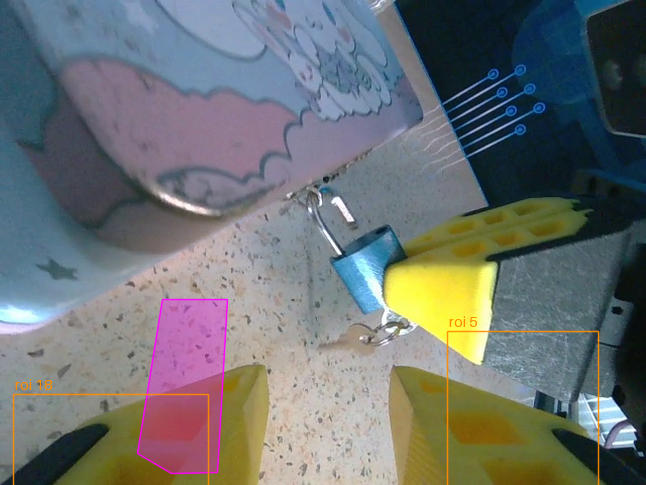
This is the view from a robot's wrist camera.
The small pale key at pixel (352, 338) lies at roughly 20.2 cm from the camera.
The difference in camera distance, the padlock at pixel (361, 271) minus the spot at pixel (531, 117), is -52.1 cm.
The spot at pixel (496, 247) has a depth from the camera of 12.3 cm.
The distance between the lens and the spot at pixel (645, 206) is 11.5 cm.
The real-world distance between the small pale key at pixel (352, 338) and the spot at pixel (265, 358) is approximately 6.2 cm.
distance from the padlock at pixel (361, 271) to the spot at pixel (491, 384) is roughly 26.1 cm
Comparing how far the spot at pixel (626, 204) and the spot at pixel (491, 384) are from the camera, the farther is the spot at pixel (491, 384).
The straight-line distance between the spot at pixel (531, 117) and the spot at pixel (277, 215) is 63.0 cm.
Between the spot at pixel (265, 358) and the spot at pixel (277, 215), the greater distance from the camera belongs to the spot at pixel (277, 215).
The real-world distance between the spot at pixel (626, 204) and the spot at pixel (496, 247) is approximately 4.1 cm.
